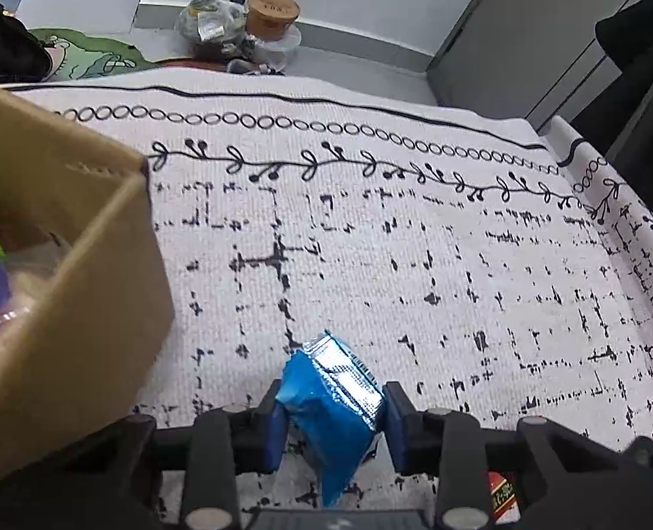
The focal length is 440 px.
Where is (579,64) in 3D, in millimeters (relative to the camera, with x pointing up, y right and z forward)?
(456, 555, 782)

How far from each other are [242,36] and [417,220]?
91.8 cm

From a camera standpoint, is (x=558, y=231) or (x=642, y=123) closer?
(x=558, y=231)

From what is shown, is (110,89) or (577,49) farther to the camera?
(577,49)

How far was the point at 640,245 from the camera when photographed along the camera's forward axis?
27.6 centimetres

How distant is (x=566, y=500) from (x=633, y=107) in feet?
1.669

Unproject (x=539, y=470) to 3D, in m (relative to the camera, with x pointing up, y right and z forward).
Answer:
(-0.038, 0.040, 0.069)

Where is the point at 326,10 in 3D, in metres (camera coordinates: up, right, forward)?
(0.716, -0.003, 1.084)

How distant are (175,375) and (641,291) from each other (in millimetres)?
328

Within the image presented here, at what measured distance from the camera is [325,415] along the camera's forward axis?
13.1 cm

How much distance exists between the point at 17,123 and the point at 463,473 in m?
0.139

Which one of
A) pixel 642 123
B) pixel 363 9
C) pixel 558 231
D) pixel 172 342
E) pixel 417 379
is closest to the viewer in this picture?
pixel 172 342

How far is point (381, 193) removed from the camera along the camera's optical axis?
0.238 metres

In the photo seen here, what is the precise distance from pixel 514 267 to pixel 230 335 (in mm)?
171

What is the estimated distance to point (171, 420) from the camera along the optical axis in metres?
0.154

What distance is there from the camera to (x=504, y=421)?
19.5 centimetres

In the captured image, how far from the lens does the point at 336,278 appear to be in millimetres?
206

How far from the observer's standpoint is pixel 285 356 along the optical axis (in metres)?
0.181

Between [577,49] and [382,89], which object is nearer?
[577,49]

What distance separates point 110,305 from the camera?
0.097 metres

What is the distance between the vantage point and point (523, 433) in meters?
0.086

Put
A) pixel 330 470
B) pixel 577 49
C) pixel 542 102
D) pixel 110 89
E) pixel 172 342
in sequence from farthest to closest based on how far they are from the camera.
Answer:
pixel 542 102
pixel 577 49
pixel 110 89
pixel 172 342
pixel 330 470

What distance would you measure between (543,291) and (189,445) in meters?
0.232
